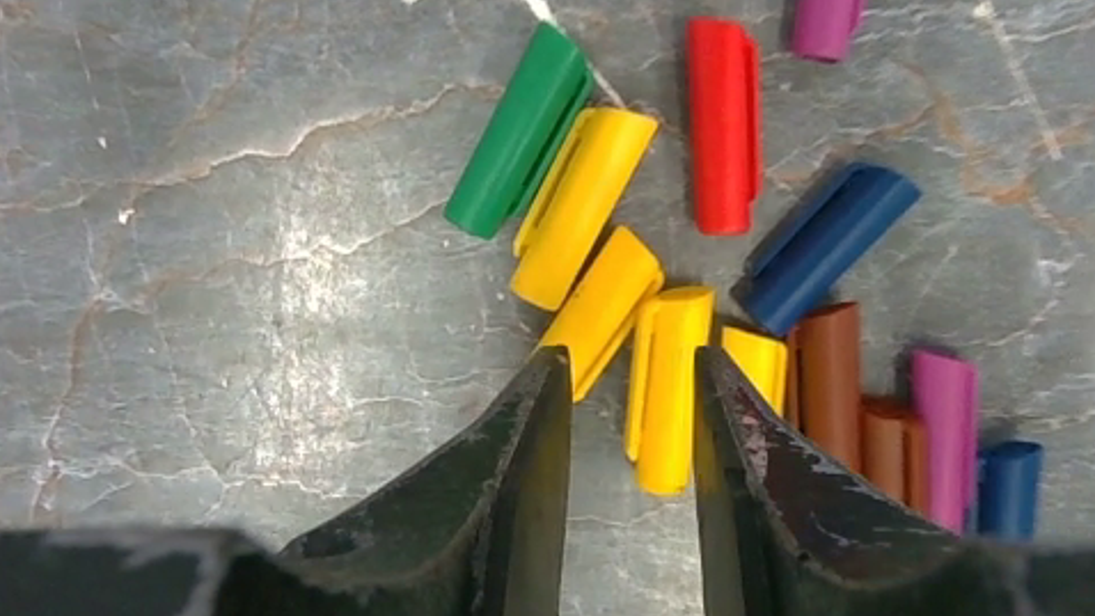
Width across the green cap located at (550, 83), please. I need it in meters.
0.014m
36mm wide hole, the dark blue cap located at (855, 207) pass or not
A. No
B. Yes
B. Yes
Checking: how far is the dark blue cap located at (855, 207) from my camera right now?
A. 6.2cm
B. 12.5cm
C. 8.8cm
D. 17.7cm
D. 17.7cm
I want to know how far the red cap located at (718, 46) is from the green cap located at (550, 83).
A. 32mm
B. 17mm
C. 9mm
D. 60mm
A. 32mm
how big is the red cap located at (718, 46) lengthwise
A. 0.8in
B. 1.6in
B. 1.6in
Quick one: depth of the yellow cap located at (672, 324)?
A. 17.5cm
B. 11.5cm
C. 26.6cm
A. 17.5cm
